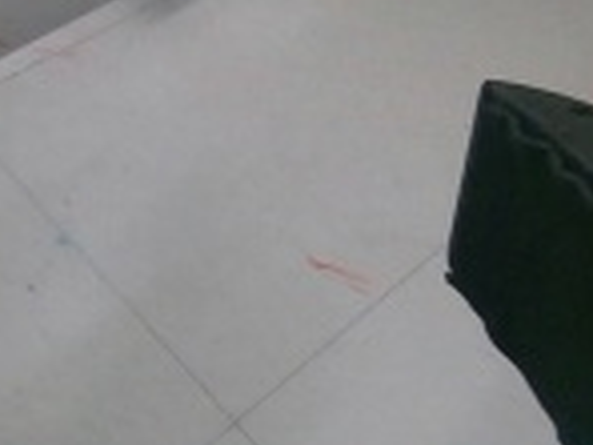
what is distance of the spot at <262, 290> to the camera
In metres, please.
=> About 0.181 m from the camera.
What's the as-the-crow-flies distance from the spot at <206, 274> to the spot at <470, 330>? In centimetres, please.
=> ~5.5 cm
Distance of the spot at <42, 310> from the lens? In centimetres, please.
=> I'd say 16.3 cm.
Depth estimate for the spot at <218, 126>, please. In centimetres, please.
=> The camera is 20.2 cm from the spot at <218, 126>.
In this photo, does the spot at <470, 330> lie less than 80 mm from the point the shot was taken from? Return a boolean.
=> false
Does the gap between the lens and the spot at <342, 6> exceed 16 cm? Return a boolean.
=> true
